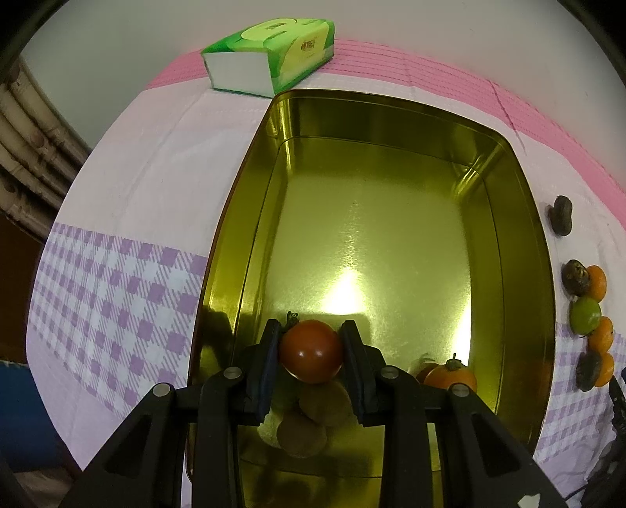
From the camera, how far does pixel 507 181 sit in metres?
0.12

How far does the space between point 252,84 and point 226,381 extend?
0.821 ft

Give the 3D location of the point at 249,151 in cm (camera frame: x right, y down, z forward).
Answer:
(-3.2, -5.8, 11.1)

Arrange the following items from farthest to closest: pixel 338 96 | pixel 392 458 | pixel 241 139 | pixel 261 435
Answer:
pixel 241 139
pixel 338 96
pixel 261 435
pixel 392 458

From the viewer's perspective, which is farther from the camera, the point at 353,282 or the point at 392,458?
the point at 353,282

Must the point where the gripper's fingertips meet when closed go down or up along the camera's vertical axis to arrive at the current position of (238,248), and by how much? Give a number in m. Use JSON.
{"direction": "up", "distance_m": 0.043}

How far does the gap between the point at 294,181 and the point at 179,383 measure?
152mm

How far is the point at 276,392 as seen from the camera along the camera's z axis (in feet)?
0.38

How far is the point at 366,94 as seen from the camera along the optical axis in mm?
126

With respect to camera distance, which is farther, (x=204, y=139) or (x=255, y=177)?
(x=204, y=139)

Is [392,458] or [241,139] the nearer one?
[392,458]

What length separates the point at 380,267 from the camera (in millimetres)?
137

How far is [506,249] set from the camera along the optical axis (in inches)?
5.09

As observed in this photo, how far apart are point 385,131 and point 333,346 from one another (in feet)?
0.49

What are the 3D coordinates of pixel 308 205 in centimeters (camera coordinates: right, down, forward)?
(-0.2, -3.8, 15.1)

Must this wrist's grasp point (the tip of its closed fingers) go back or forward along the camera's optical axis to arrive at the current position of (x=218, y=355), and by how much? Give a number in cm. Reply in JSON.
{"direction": "back", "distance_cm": 2.9}

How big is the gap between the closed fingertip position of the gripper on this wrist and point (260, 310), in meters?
0.03

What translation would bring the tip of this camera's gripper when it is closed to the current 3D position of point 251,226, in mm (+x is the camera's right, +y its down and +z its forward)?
(-33, -56, 1)

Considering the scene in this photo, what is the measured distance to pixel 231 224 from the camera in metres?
0.10

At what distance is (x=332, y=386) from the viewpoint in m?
0.11

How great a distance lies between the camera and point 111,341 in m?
0.13

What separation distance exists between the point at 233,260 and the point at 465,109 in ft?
0.96

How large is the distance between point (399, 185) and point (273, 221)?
0.294ft

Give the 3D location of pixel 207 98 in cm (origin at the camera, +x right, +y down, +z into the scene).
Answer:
(-11.7, -18.8, 20.6)

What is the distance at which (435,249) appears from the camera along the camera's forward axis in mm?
140

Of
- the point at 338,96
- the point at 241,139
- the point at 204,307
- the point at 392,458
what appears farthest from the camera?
the point at 241,139

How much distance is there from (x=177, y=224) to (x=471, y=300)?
207 mm
